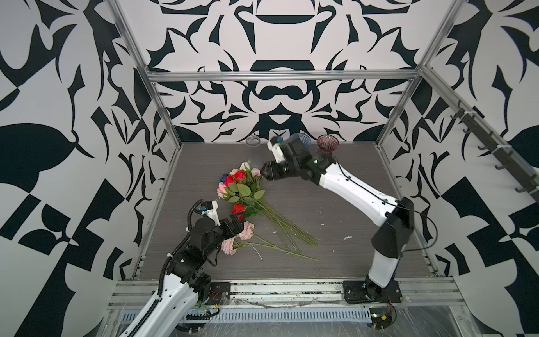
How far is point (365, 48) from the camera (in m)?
0.888
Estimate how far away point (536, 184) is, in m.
0.515
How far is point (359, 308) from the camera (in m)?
0.728
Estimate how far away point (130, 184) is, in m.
0.875
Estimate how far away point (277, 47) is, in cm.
88.5
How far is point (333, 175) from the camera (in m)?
0.548
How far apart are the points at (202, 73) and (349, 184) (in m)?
0.810
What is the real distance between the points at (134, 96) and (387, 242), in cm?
104.3
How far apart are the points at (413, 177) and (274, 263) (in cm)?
75.8
